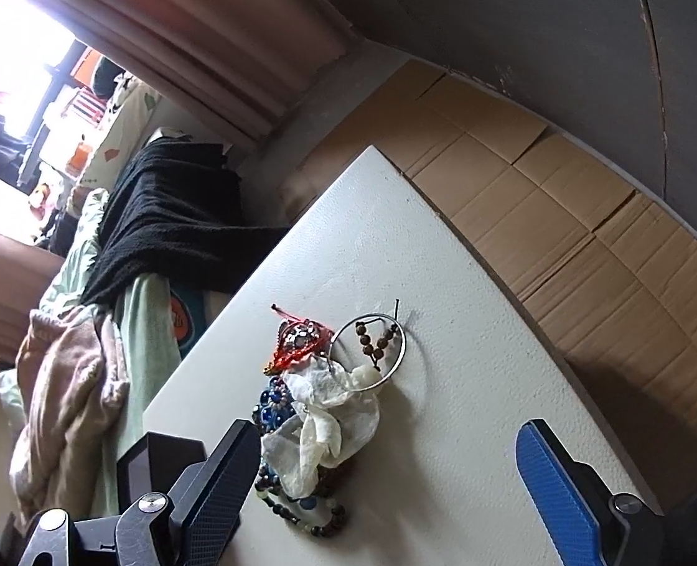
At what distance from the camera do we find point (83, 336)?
596mm

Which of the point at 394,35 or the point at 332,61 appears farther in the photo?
the point at 332,61

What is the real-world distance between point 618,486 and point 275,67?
1601 mm

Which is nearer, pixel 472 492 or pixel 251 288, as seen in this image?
pixel 472 492

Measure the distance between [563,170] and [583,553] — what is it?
74.5cm

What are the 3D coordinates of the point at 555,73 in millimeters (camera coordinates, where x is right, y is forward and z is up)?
(342, 521, 375)

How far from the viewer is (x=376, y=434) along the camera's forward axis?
0.203 meters

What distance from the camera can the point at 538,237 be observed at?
2.061ft

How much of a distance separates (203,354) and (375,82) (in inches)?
46.00

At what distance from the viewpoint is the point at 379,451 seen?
197 mm

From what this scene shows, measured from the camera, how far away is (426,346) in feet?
0.664

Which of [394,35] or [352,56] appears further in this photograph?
[352,56]

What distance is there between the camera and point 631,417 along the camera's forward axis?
41.5 centimetres

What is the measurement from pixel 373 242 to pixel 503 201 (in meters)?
0.551

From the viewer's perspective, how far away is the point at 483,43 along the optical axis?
0.658 m

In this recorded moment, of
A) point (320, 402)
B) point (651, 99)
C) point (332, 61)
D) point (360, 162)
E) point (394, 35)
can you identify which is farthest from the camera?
point (332, 61)

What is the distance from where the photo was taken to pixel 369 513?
0.185 m

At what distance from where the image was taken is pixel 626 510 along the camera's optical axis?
56 mm

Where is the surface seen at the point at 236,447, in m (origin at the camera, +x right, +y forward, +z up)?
(-0.031, 0.092, -0.043)

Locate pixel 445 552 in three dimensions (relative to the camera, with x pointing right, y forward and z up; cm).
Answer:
(4.5, 14.8, -13.0)

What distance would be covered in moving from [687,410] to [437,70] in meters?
1.082

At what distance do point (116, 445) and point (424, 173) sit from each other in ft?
2.776

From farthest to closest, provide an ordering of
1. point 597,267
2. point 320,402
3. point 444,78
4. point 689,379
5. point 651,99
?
1. point 444,78
2. point 597,267
3. point 689,379
4. point 651,99
5. point 320,402
